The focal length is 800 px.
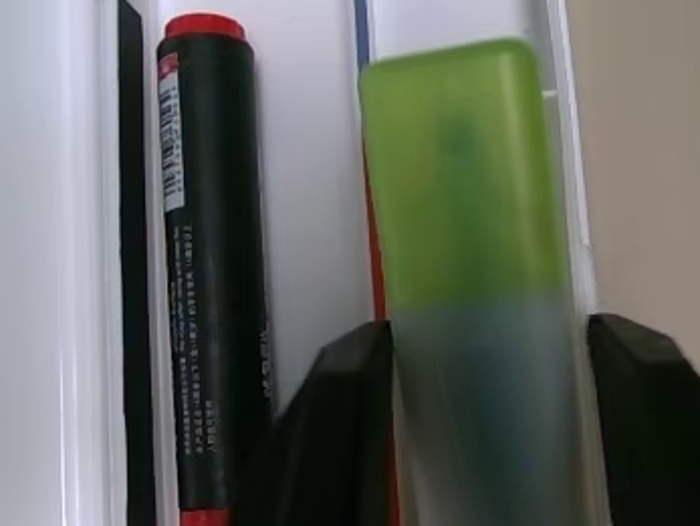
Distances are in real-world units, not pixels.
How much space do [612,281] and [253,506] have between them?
0.283ft

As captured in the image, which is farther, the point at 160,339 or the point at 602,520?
the point at 160,339

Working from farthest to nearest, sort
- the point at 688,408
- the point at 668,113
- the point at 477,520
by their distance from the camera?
the point at 668,113, the point at 477,520, the point at 688,408

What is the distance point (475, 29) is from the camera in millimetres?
157

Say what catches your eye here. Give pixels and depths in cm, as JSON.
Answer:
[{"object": "pale green-and-white stick", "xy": [464, 156], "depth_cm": 13.0}, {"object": "red marker", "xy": [212, 293], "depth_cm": 14.8}]

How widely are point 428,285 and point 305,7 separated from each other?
69 mm

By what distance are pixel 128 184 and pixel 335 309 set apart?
0.05m

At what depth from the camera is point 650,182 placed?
0.475 ft

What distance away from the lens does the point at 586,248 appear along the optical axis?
14.3 centimetres

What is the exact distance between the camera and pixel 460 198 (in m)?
0.13

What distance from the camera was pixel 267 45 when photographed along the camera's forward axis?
16.5 centimetres

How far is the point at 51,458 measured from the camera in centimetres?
14.7

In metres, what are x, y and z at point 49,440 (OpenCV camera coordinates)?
(-0.054, 0.032, 0.147)

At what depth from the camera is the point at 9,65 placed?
0.15 m

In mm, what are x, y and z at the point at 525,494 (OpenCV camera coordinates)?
(27, 35, 117)

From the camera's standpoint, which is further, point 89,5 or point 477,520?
point 89,5

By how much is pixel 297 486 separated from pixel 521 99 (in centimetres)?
7.6

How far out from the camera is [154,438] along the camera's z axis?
151 millimetres
